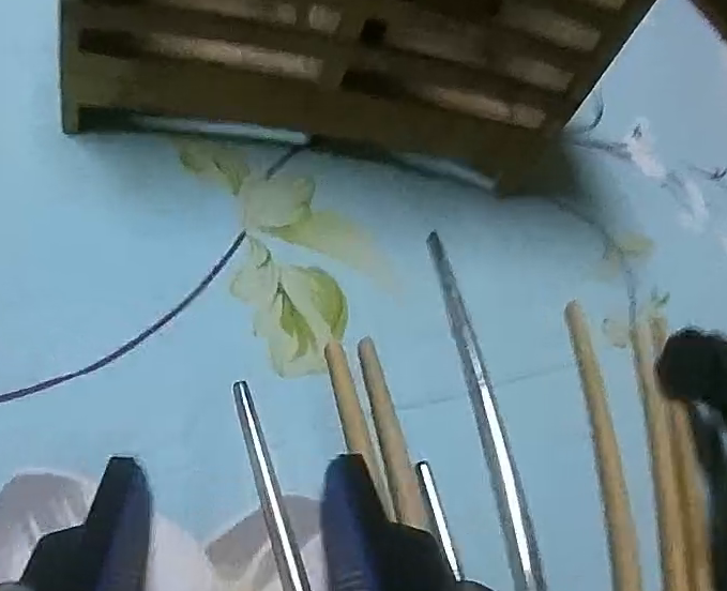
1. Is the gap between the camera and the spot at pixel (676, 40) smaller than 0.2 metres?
no
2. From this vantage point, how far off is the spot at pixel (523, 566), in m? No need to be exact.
0.15 metres.
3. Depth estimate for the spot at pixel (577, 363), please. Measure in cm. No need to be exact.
Around 19 centimetres.
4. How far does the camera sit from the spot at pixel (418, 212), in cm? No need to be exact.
About 21 centimetres from the camera.
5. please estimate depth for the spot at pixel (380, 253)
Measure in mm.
191 millimetres from the camera.
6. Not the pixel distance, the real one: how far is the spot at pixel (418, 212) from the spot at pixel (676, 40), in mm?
Around 274 millimetres, point to point.
